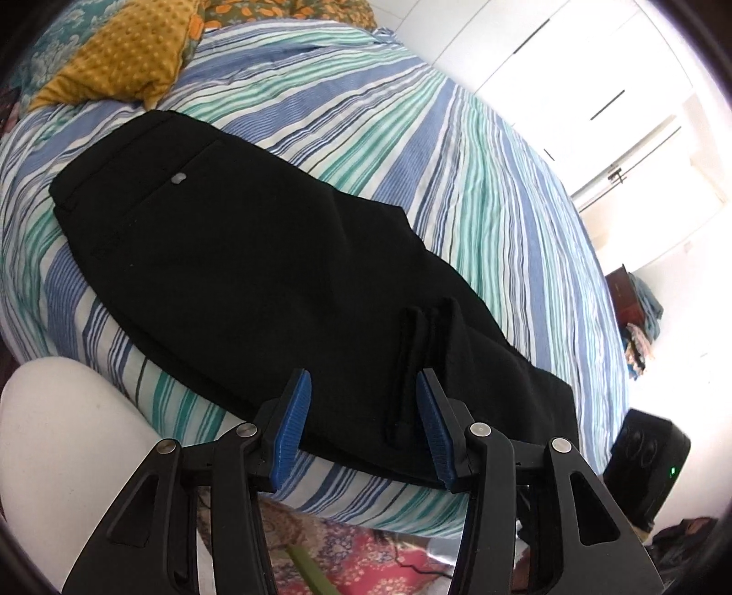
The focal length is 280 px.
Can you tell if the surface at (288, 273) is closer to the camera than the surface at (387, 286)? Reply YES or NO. YES
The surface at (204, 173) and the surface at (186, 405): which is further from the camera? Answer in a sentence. When the surface at (204, 173) and the surface at (186, 405) are compared by camera distance, the farther is the surface at (204, 173).
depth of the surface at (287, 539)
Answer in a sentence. The photo places the surface at (287, 539) at a depth of 46.3 cm.
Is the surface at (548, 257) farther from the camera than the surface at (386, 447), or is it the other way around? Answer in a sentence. Of the surface at (548, 257) and the surface at (386, 447), the camera is farther from the surface at (548, 257).
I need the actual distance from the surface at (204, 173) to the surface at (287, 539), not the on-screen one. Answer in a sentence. The surface at (287, 539) lies at a distance from the surface at (204, 173) of about 70.5 cm.
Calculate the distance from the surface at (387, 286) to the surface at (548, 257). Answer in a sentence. The estimated distance from the surface at (548, 257) to the surface at (387, 286) is 51.0 cm.
